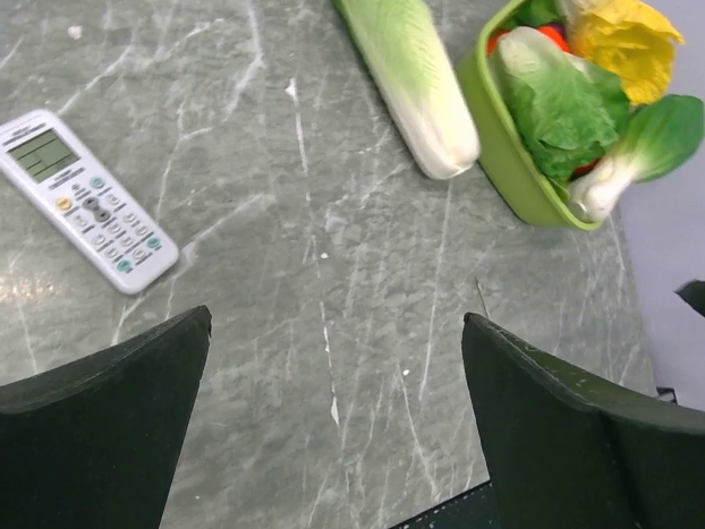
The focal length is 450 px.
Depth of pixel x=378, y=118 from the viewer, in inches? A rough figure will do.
roughly 19 in
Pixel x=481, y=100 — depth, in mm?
roughly 486 mm
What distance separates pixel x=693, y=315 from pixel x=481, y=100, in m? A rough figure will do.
roughly 0.53 m
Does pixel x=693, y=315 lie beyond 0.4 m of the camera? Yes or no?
yes
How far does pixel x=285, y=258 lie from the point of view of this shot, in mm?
roughly 389 mm
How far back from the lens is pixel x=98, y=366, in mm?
roughly 93 mm
